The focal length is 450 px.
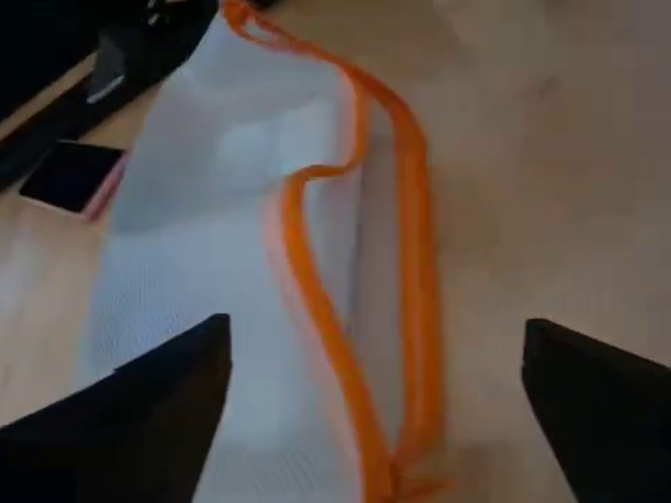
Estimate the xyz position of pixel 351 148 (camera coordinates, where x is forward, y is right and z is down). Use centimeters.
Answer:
(26.9, 0.9, -6.1)

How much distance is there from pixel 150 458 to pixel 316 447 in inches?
5.93

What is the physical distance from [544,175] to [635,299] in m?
0.070

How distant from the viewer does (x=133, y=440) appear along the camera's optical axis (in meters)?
0.060

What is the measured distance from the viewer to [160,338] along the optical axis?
27.4 cm

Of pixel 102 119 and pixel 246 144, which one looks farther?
pixel 102 119

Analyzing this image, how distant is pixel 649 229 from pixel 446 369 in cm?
9.9

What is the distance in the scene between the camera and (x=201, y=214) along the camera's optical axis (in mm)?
306

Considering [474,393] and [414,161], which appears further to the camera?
[414,161]

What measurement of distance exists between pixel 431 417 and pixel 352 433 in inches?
1.39

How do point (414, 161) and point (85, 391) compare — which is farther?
point (414, 161)

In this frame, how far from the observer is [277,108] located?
314mm

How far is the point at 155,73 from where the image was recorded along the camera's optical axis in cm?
43.0

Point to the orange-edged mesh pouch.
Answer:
(281,266)

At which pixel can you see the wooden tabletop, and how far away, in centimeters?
(601, 168), 20.4 centimeters

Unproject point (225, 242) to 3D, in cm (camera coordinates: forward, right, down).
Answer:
(28.4, -6.9, -0.6)

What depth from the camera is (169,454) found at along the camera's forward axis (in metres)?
0.071

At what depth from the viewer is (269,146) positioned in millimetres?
302

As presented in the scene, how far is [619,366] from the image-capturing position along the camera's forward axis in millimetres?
74
